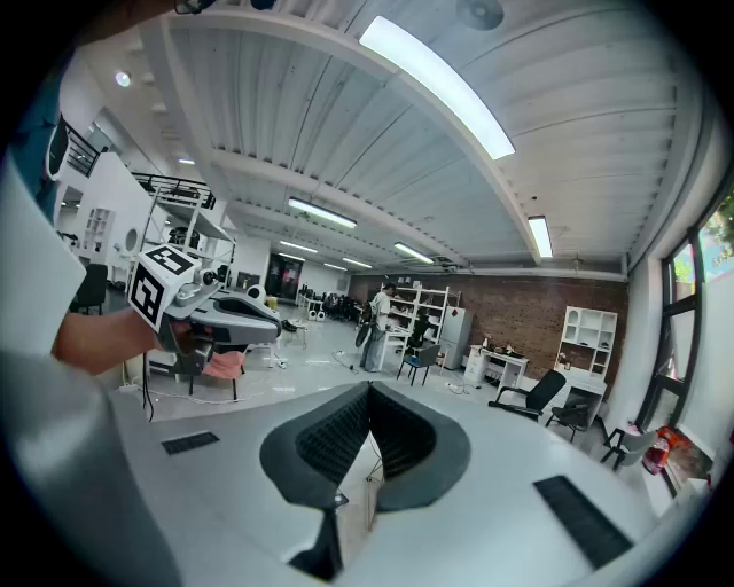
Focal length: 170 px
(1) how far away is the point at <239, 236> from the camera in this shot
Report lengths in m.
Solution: 5.63 metres
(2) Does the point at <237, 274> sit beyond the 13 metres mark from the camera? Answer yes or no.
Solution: No
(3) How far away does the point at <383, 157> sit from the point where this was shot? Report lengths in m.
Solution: 1.77 metres
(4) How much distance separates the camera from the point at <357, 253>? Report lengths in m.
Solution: 6.35 metres
